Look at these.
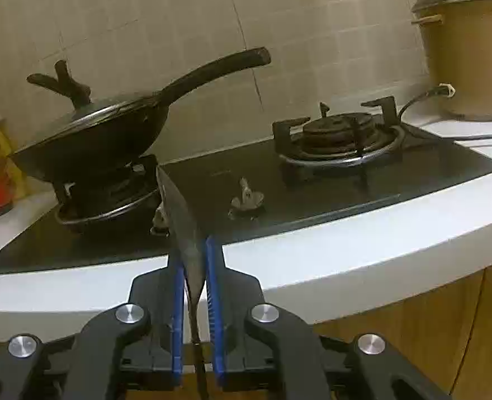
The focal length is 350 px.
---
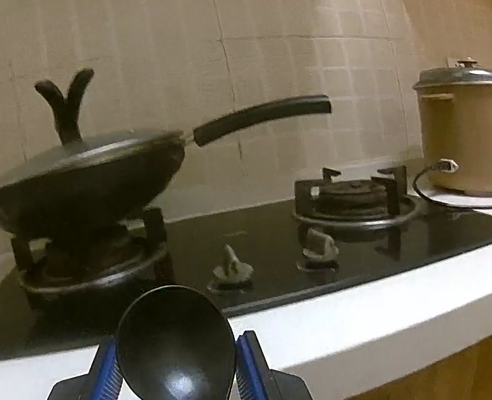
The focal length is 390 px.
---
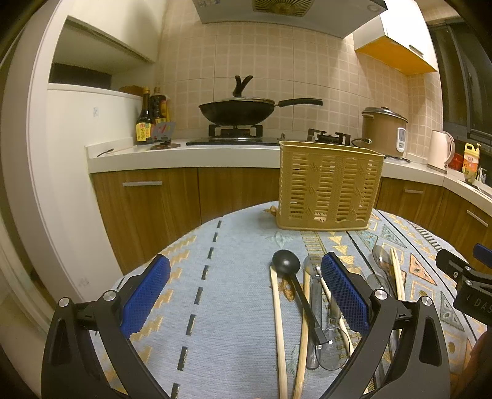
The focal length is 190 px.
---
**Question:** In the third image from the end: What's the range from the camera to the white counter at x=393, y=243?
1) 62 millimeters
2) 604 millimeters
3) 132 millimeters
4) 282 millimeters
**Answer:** 4)

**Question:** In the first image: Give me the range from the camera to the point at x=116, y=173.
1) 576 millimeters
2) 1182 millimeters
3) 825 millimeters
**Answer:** 1)

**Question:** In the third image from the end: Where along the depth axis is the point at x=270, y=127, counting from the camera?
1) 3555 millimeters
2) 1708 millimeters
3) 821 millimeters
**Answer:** 3)

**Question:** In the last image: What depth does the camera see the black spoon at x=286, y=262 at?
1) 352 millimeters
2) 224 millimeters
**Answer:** 2)

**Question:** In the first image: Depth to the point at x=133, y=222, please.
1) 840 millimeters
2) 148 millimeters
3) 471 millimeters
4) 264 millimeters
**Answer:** 3)

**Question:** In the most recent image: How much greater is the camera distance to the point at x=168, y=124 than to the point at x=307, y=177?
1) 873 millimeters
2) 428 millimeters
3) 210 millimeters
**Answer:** 3)

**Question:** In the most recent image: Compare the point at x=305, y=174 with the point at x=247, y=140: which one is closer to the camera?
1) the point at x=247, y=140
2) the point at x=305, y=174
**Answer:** 2)

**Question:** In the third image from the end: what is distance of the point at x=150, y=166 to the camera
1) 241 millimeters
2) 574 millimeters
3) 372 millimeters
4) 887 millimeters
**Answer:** 2)

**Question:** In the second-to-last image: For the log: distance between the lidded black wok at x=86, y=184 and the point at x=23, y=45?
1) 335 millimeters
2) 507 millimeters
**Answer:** 2)

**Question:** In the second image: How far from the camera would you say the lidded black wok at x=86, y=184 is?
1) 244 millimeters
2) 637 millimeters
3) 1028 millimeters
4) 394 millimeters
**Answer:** 4)

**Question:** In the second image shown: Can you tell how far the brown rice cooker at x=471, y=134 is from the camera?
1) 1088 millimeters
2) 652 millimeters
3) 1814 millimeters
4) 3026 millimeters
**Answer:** 2)

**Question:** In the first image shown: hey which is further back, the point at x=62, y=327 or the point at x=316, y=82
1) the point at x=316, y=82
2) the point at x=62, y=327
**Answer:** 1)

